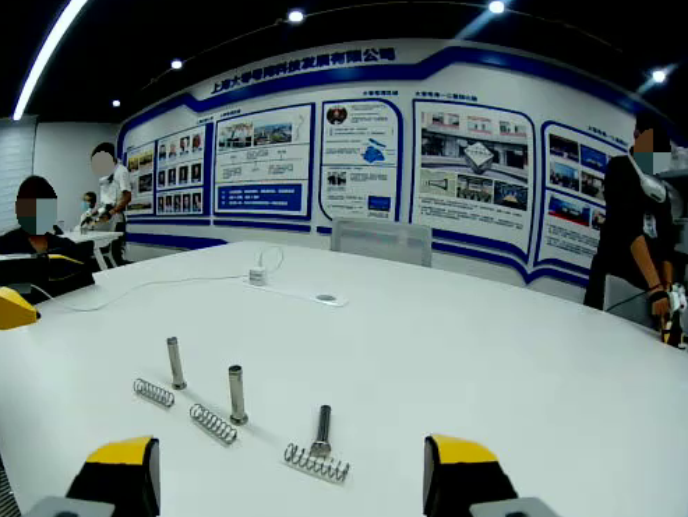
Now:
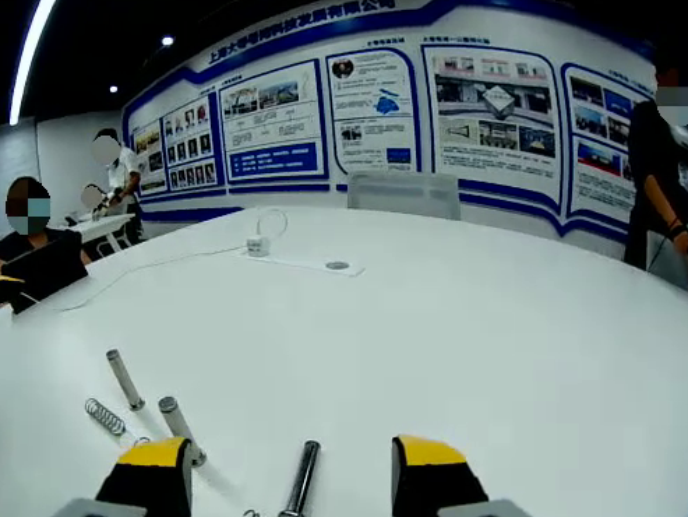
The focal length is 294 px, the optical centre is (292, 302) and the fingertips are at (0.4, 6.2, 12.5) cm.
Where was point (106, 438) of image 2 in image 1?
[157, 409]
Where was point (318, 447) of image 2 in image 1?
[330, 410]
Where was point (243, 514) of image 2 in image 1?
[287, 447]
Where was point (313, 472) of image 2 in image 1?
[329, 422]
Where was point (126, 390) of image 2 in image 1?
[174, 371]
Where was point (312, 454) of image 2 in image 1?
[327, 412]
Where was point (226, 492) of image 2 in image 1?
[267, 439]
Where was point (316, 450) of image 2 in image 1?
[329, 411]
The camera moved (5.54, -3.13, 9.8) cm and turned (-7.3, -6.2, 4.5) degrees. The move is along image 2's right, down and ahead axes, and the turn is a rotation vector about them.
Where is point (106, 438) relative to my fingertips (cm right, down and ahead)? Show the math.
Same point in image 1: (157, 409)
Lens distortion: too large to triangulate
Depth ≈ 18.8 cm
Right of the camera ≈ -15.3 cm
Down from the camera ≈ 11.2 cm
Offset = (right, down, depth) - fingertips = (-15.3, 11.2, 18.8) - (0.4, 6.2, 12.5) = (-15.7, 5.0, 6.3) cm
Between the fingers? no
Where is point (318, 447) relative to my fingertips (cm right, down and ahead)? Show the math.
Same point in image 1: (330, 410)
Lens distortion: too large to triangulate
Depth ≈ 17.4 cm
Right of the camera ≈ 1.7 cm
Down from the camera ≈ 9.4 cm
Offset = (right, down, depth) - fingertips = (1.7, 9.4, 17.4) - (0.4, 6.2, 12.5) = (1.3, 3.2, 4.9) cm
Between the fingers? no
